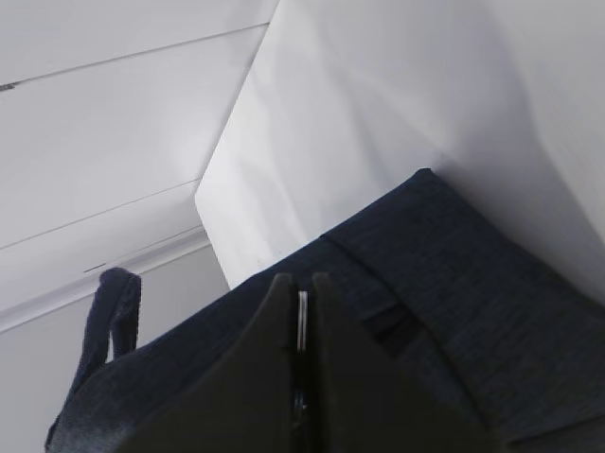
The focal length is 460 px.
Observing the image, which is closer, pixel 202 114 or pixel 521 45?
pixel 521 45

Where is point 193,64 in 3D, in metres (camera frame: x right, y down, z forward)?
(-0.083, -0.124, 0.353)

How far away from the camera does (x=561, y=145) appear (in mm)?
167

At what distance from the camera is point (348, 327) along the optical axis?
0.091 m

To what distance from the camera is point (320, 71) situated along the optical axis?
0.972 ft

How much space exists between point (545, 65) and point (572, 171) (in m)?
0.039

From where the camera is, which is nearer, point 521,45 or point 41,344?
point 521,45

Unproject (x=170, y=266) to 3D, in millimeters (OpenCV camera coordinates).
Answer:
(-321, 96, 1141)

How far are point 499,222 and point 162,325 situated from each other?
1034 mm

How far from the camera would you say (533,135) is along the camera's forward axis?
0.576ft

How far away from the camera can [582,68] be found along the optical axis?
150 millimetres

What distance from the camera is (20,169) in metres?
0.400

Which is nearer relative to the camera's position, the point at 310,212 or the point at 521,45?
the point at 521,45

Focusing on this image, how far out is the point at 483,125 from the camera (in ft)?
0.639

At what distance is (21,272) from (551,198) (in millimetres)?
767

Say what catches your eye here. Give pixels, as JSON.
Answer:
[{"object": "bag", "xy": [455, 310]}]

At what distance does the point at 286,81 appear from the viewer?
34.4 centimetres

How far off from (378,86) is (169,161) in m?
0.347
